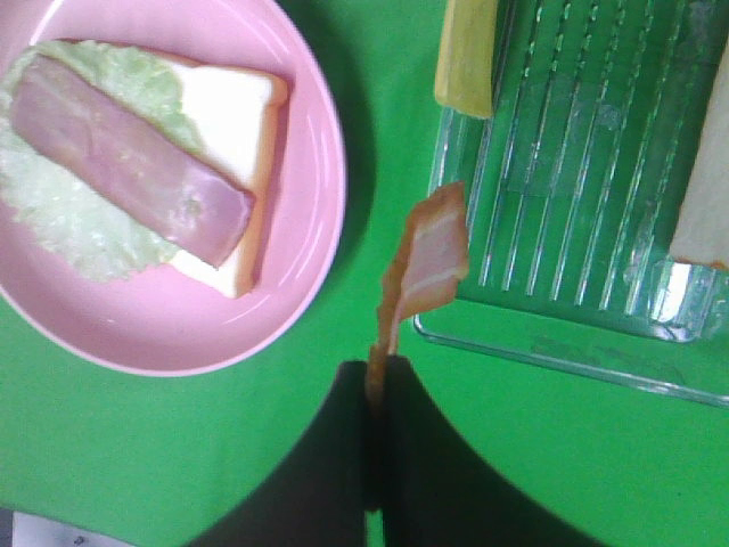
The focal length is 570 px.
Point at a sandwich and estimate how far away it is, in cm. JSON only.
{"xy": [138, 150], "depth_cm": 27.3}
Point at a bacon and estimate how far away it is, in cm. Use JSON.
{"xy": [72, 122], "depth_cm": 27.5}
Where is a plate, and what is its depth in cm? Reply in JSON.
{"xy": [157, 324], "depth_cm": 31.2}
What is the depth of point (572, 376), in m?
0.278
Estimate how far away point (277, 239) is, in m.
0.291
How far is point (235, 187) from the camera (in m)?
0.267
